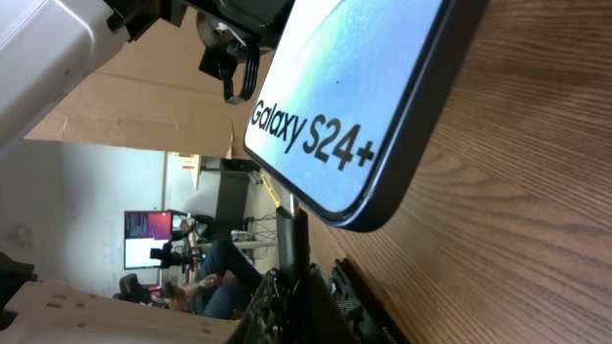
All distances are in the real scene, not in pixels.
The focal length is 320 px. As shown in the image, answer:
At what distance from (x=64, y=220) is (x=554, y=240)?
4.603 m

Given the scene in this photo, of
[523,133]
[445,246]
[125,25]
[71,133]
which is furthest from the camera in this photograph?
[71,133]

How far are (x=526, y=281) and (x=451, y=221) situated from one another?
0.081m

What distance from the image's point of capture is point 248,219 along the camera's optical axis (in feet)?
13.261

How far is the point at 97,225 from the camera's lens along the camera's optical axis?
3781 mm

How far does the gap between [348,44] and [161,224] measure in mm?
3080

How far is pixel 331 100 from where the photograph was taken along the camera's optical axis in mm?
65

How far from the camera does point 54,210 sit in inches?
142.07

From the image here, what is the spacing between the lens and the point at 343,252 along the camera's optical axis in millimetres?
487

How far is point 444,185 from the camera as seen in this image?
0.320 metres

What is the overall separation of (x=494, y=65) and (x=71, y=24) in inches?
12.31

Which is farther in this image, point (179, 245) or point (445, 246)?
point (179, 245)

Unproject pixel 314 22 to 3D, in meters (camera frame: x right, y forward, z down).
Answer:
(0.002, 0.087, -0.041)

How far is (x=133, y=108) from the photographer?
67.5 centimetres

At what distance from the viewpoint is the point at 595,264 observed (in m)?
0.206

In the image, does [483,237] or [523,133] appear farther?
[483,237]

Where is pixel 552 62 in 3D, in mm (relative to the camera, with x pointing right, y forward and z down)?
(184, 235, -82)

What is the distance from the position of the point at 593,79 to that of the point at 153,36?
2.315ft

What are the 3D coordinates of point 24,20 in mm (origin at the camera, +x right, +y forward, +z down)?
(-144, 160, -78)

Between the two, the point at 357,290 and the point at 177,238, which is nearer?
the point at 357,290

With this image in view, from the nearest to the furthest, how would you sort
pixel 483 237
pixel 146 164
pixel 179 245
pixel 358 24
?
pixel 358 24
pixel 483 237
pixel 179 245
pixel 146 164

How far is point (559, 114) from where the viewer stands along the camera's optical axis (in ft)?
0.751

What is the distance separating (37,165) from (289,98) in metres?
4.529
